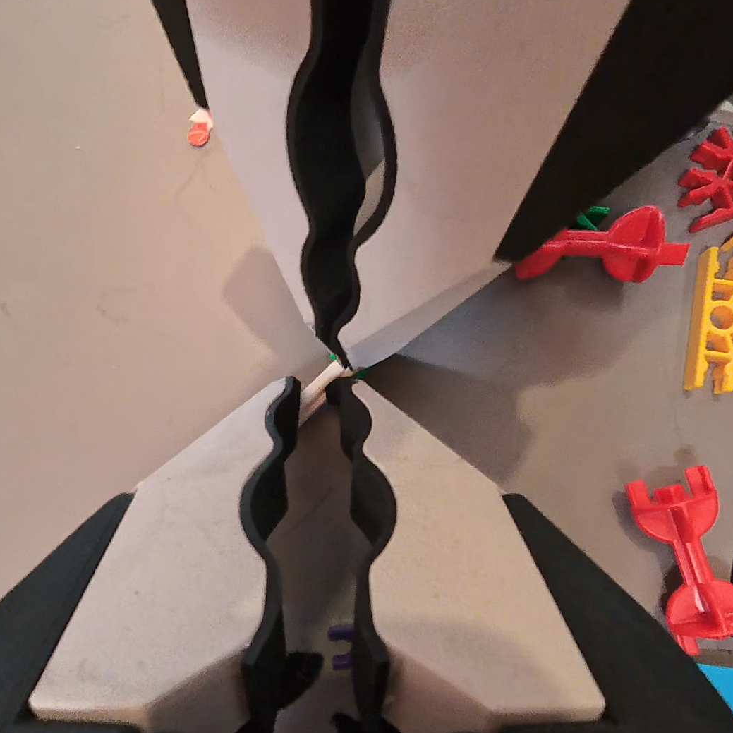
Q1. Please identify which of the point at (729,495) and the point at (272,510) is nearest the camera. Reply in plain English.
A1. The closer one is the point at (272,510).

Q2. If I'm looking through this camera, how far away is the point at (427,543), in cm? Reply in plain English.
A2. Approximately 8.3 cm.

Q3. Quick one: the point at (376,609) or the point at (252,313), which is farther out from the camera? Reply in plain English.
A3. It would be the point at (252,313).

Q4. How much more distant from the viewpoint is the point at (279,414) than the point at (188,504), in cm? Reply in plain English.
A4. Around 2.9 cm deeper.

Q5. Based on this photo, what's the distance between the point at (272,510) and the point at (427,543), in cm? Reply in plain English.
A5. 3.4 cm or so.

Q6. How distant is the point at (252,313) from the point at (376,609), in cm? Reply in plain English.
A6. approx 10.7 cm

